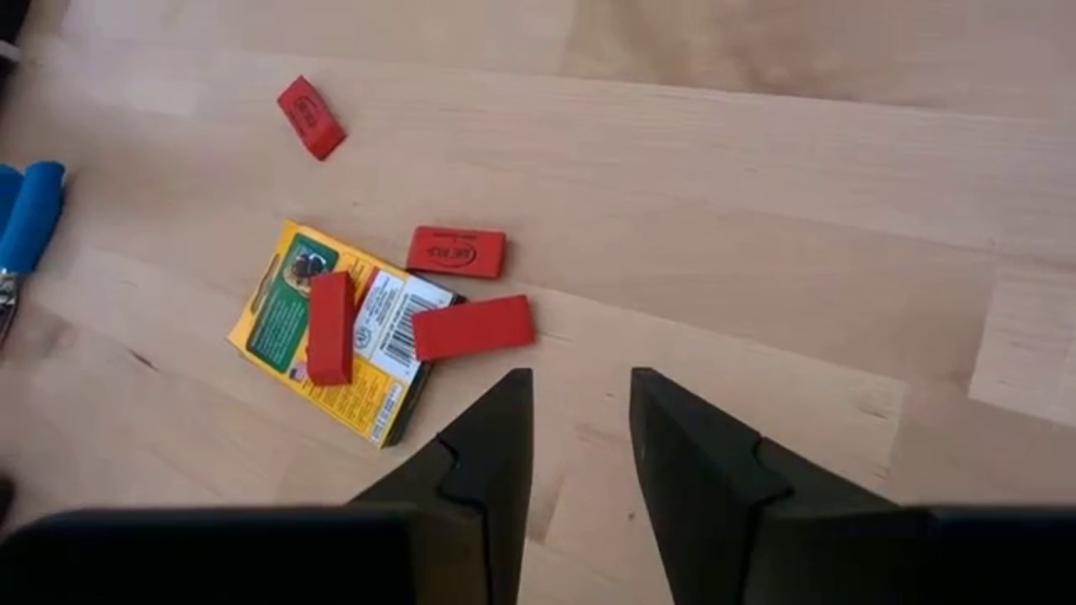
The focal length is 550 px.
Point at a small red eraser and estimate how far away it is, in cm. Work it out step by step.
Pixel: (468, 328)
Opposite edges: (416, 337), (531, 318)
Size in the image = √((531 - 416)² + (337 - 318)²) = 117 px
Actual size ≈ 4.8 cm
Depth = focal length × actual size / size in the image = 550 × 4.8 / 117 = 22.6 cm
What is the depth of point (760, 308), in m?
0.194
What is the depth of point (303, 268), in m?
0.262
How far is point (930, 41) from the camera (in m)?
0.191
